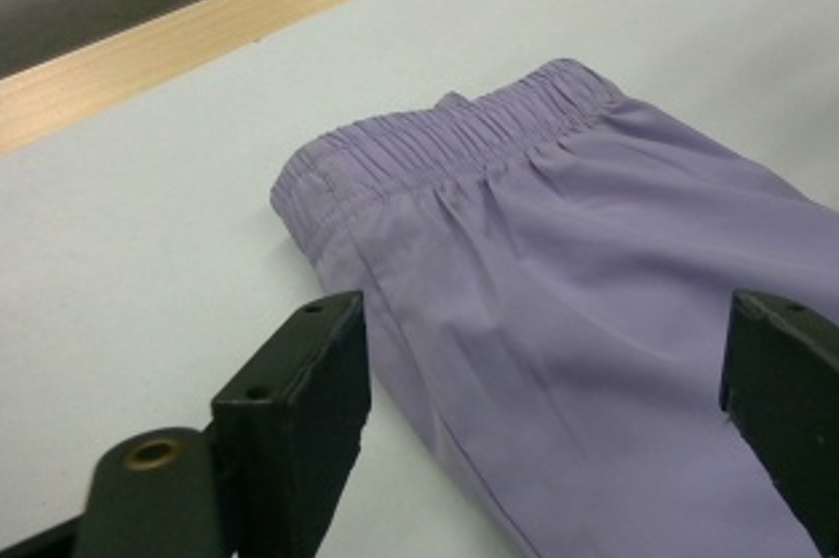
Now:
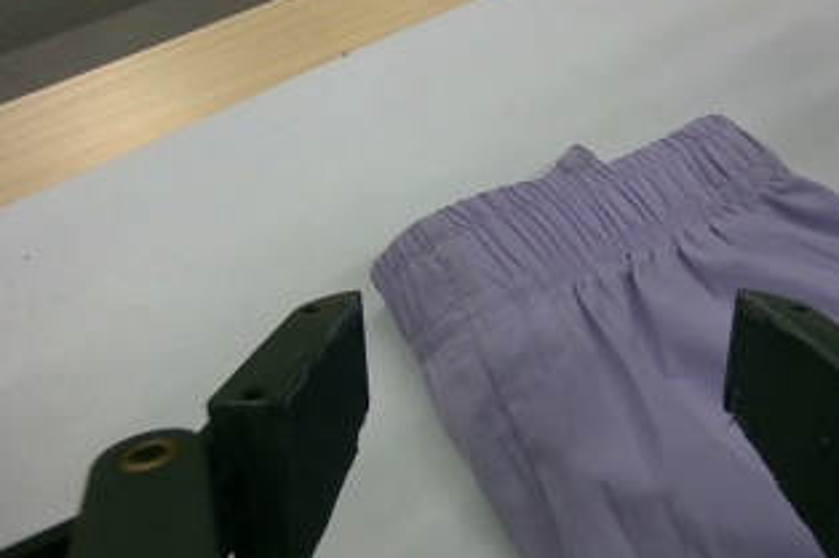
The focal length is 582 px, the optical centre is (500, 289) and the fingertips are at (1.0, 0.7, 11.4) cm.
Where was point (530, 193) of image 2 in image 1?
[399, 121]
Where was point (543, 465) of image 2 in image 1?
[407, 323]
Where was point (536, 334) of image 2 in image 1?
[399, 223]
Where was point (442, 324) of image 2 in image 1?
[325, 225]
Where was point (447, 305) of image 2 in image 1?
[328, 209]
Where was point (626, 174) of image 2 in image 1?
[487, 107]
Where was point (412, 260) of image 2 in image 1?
[300, 178]
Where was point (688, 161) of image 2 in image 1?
[540, 95]
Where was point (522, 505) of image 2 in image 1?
[395, 363]
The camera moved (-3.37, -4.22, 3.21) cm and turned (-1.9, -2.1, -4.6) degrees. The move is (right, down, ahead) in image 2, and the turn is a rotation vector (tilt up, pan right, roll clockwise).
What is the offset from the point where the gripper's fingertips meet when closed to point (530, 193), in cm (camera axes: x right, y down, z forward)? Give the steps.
Match in image 1: (399, 121)
Lens distortion: small
Without the rotation = (399, 121) rotated by (1.9, 2.1, 4.6) degrees = (435, 94)
Parallax in y = 94 − 193 = -99 px
Pixels from centre = 94 − 289 = -195 px
Depth = (focal length × move down − pixels from centre × move ahead) / parallax = (582 × (-4.22) − (-195) × 3.21) / (-99) = (-2456.04 − (-625.95)) / (-99) = -1830.09 / (-99) = 18.5 cm
Right of the camera = (x − centre x) × depth / focal length = (530 − 500) × 18.5 / 582 = 1.0 cm
Down from the camera = (y − centre y) × depth / focal length = (193 − 289) × 18.5 / 582 = -3.1 cm
Offset = (right, down, depth) − fingertips = (1.0, -3.1, 18.5) − (1.0, 0.7, 11.4) = (0.0, -3.8, 7.1) cm
Is that point where the fingertips would close? no
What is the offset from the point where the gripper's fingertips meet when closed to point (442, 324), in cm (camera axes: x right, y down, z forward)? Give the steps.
Match in image 1: (325, 225)
Lens distortion: small
Without the rotation = (325, 225) rotated by (1.9, 2.1, 4.6) degrees = (354, 193)
Parallax in y = 193 − 324 = -131 px
Pixels from centre = 193 − 289 = -96 px
Depth = (focal length × move down − pixels from centre × move ahead) / parallax = (582 × (-4.22) − (-96) × 3.21) / (-131) = (-2456.04 − (-308.16)) / (-131) = -2147.88 / (-131) = 16.4 cm
Right of the camera = (x − centre x) × depth / focal length = (442 − 500) × 16.4 / 582 = -1.6 cm
Down from the camera = (y − centre y) × depth / focal length = (324 − 289) × 16.4 / 582 = 1.0 cm
Offset = (right, down, depth) − fingertips = (-1.6, 1.0, 16.4) − (1.0, 0.7, 11.4) = (-2.6, 0.3, 5.0) cm
Is that point where the fingertips would close? no
